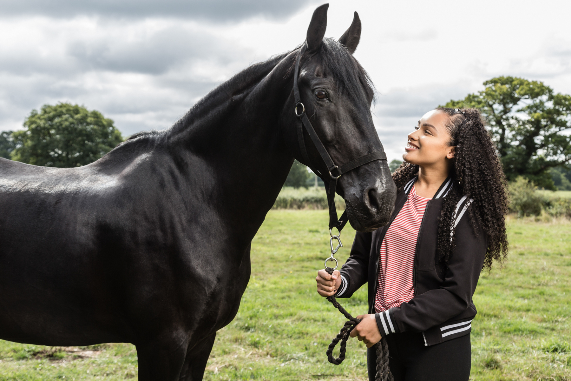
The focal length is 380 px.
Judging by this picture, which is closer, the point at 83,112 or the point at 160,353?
the point at 160,353

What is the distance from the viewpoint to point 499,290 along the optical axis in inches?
280

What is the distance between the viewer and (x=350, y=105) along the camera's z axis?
1860 millimetres

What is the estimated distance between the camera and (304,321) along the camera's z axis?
5496 millimetres

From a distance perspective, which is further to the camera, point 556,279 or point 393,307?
point 556,279

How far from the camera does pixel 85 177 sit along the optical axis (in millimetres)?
2277

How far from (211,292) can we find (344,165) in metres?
0.99

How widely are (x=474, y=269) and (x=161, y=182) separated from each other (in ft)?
5.73

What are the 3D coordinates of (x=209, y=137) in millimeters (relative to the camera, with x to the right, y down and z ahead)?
(-447, -314, 2248)

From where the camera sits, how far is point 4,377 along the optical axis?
12.5ft

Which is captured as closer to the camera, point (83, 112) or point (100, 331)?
point (100, 331)

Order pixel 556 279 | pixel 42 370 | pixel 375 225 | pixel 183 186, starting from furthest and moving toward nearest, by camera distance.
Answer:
1. pixel 556 279
2. pixel 42 370
3. pixel 183 186
4. pixel 375 225

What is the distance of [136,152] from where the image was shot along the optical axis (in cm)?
237

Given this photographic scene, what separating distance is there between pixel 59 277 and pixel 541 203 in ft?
77.5

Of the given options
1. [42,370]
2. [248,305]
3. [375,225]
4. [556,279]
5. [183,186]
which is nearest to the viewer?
[375,225]

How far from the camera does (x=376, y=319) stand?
1926 millimetres

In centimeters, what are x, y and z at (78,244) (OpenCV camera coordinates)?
(-113, 29, 207)

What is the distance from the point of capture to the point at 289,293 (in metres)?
6.86

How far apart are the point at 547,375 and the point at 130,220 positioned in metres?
4.14

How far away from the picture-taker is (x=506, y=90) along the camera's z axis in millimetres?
33688

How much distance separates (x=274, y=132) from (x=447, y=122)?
1.00 m

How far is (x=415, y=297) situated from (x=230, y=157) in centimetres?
125

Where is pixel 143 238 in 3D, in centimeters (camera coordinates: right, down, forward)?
(-76, 25, 203)
